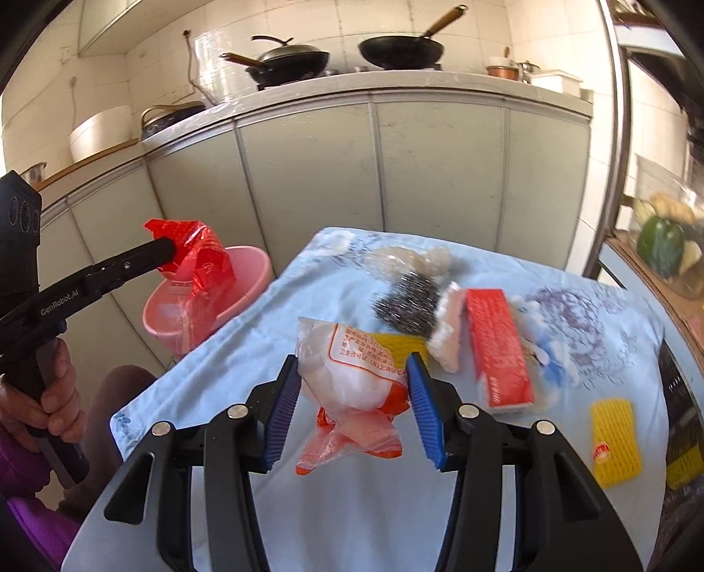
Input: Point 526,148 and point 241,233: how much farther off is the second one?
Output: approx. 8.7 inches
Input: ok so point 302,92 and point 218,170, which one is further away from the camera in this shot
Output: point 218,170
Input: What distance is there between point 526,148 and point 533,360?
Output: approx. 29.4 inches
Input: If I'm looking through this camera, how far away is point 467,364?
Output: approx. 8.8 inches
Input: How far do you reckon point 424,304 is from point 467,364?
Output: approx. 2.8 inches
